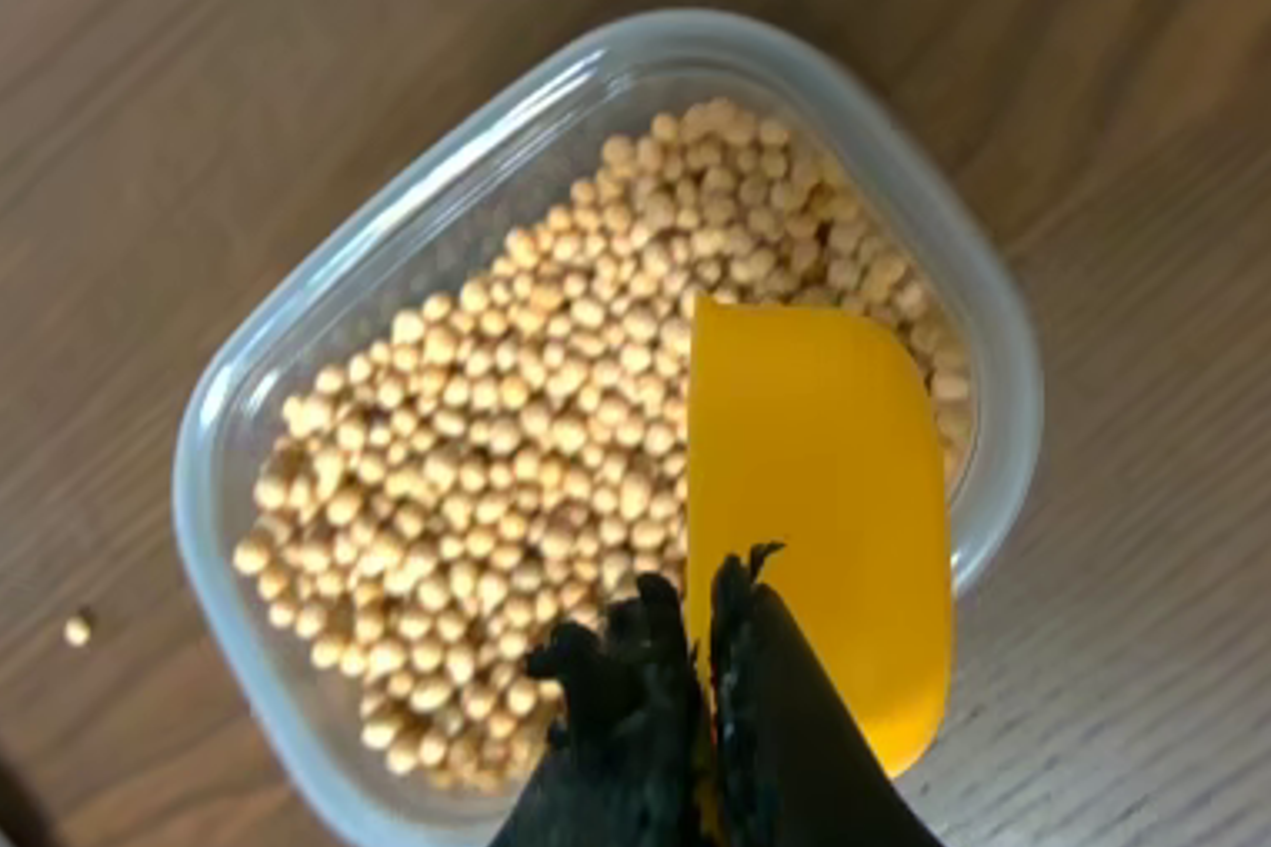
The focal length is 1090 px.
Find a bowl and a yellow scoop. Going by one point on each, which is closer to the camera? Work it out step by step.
Bowl: pixel (665, 58), depth ≈ 19.4 cm
Yellow scoop: pixel (815, 431), depth ≈ 12.2 cm
Comparison: 12.2 < 19.4
Closer: yellow scoop
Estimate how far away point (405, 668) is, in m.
0.214
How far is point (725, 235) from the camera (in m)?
0.211
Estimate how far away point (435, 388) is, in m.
0.224
